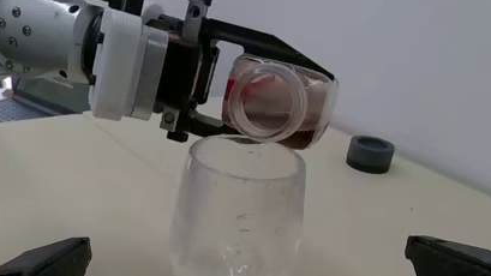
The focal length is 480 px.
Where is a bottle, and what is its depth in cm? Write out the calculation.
Position in the image: (281, 102)
Edges: (226, 90), (330, 116)
Size in pixels = sqrt((330 - 226)^2 + (116 - 90)^2) = 107 px
Real size: about 6.3 cm
Distance = focal length * real size / size in pixels = 480 * 6.3 / 107 = 28.3 cm
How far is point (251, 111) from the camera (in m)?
0.263
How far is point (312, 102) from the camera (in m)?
0.264
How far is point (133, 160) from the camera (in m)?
0.649
